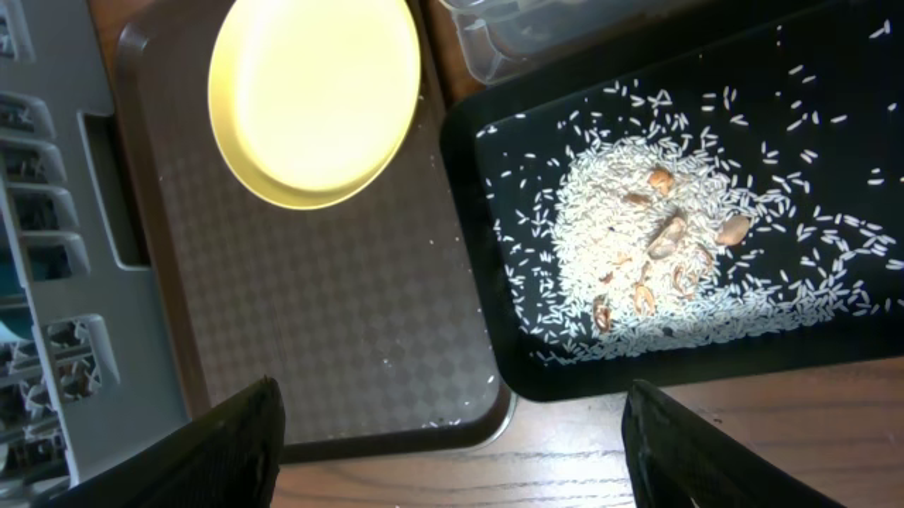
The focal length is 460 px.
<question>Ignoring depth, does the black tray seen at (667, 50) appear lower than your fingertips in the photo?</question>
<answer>no</answer>
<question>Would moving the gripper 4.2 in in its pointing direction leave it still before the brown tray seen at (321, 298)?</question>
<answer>yes</answer>
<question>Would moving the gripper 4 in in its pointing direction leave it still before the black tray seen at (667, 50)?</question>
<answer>yes</answer>
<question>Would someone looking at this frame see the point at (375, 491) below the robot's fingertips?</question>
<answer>yes</answer>
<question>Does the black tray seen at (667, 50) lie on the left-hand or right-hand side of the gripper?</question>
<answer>right</answer>
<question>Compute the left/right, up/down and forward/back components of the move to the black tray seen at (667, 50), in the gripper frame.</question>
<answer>4.9 in to the right; 2.7 in up; 8.5 in forward</answer>
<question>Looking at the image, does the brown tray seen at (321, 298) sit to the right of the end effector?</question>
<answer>no</answer>
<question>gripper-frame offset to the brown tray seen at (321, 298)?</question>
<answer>4.0 in to the left; 4.4 in down; 9.5 in forward</answer>
